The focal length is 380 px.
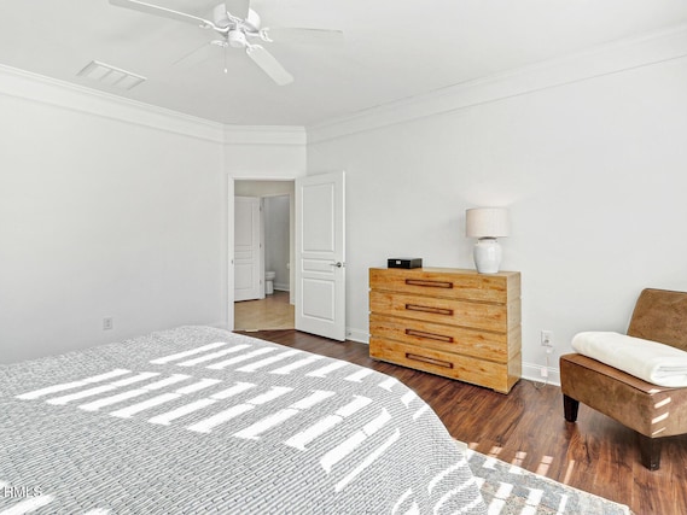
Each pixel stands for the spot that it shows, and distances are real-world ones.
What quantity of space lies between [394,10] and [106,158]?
3.03 m

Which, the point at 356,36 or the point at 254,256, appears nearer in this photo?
the point at 356,36

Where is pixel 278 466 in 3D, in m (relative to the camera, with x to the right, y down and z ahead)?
(-0.15, 0.48, 0.86)

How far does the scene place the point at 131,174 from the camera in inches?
151

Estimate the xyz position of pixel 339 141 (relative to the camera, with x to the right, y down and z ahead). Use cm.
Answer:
(-5, -138, 448)

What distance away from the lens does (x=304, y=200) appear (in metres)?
4.71

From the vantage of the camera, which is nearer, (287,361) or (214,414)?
(214,414)

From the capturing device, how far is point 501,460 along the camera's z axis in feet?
6.64

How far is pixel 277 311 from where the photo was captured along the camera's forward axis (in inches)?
242

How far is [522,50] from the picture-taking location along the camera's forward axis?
2870 millimetres

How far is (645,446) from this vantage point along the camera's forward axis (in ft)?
6.41

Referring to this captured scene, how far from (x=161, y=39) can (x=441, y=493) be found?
3170 millimetres

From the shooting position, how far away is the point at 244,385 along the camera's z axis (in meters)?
1.32

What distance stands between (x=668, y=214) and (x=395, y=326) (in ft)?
7.13

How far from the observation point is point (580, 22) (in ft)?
8.28

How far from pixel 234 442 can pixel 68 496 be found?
348 millimetres

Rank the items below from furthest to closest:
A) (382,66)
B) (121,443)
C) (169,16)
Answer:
(382,66)
(169,16)
(121,443)

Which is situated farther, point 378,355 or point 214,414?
point 378,355

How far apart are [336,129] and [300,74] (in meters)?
1.28

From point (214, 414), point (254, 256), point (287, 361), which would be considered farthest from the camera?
point (254, 256)

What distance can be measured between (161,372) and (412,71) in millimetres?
2989

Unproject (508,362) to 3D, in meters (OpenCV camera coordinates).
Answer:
(1.25, 0.80, 2.89)

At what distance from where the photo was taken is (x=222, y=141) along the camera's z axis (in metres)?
4.68
